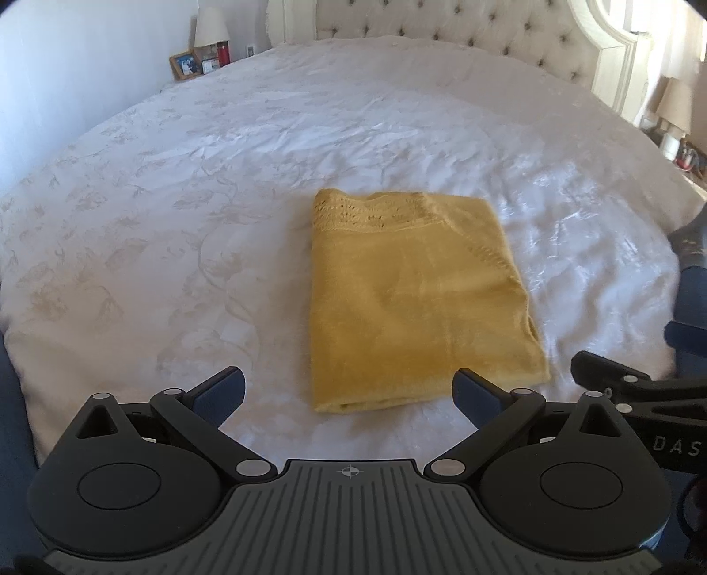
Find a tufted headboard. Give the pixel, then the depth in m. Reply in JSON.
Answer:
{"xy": [442, 31], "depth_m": 1.081}

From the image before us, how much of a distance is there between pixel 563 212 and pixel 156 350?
562 millimetres

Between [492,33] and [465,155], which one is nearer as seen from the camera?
[465,155]

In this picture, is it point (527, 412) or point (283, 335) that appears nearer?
point (527, 412)

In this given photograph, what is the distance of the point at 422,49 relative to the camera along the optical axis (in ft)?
3.298

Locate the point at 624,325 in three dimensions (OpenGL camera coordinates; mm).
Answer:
(319, -34, -281)

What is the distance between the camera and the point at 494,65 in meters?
0.920

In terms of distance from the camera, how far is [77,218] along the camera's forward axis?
0.387 m

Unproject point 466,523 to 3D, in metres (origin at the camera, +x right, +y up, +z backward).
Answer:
(0.020, -0.040, -0.045)

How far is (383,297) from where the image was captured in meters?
0.276

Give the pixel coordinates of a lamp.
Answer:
(210, 26)

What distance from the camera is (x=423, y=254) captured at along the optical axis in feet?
1.016

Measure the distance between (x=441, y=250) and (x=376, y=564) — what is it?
302 mm

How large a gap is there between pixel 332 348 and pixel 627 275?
1.343ft

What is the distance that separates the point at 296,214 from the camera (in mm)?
389

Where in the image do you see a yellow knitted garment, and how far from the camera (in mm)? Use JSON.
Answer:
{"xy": [415, 301], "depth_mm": 276}

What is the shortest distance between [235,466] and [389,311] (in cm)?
21.6

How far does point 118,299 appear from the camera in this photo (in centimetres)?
29.2

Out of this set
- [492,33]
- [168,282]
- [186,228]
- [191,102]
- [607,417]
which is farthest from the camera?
[492,33]

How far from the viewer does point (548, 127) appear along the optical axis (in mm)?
678

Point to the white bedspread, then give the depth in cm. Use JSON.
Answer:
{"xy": [176, 199], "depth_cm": 41.5}
